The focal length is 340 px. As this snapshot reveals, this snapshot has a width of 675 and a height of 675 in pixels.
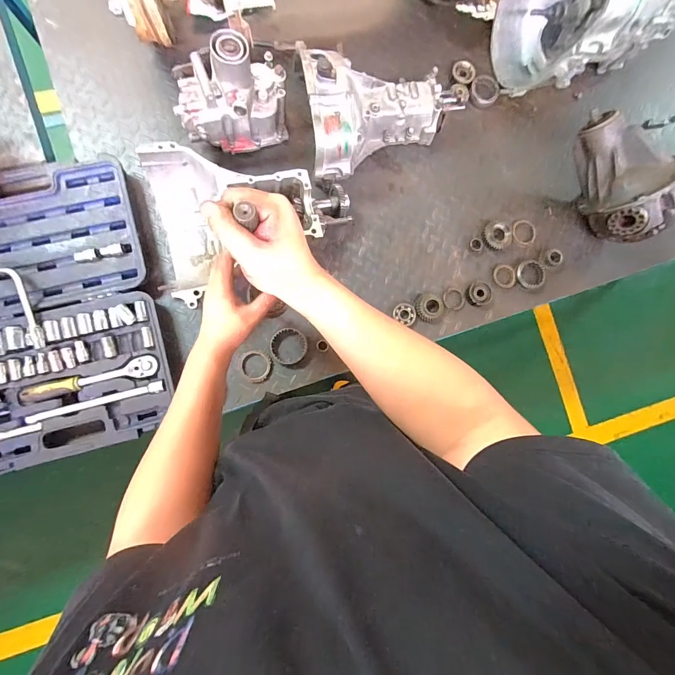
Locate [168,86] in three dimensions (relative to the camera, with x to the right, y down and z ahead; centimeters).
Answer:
(-36.5, -54.1, 73.2)

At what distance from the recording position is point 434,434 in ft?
1.02

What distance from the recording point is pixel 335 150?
2.184 feet

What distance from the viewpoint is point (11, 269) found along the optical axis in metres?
0.64

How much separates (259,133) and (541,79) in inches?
25.19

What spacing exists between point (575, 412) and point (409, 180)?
1287 millimetres

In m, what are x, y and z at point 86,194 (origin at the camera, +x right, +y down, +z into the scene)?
(-0.504, -0.286, 0.681)

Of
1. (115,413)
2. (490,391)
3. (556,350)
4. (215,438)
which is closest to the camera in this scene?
(490,391)

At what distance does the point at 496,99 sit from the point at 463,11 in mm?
226

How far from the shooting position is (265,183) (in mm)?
659

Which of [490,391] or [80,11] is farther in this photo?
[80,11]

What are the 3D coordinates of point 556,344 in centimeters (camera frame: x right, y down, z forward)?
(95.2, 3.0, 147.7)

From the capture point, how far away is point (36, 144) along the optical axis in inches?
27.40

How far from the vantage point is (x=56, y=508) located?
4.703ft

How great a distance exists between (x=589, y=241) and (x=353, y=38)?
0.79 m

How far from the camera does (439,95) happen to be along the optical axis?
0.72m

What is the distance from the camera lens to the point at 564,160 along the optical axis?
0.86 metres

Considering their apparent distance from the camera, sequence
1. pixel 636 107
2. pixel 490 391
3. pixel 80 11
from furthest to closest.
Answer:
1. pixel 636 107
2. pixel 80 11
3. pixel 490 391

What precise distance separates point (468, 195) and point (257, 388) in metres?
0.67

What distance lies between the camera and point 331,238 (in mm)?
770

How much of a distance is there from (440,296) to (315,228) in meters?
0.32

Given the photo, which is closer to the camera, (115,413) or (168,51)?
(115,413)

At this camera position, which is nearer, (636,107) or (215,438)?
(215,438)
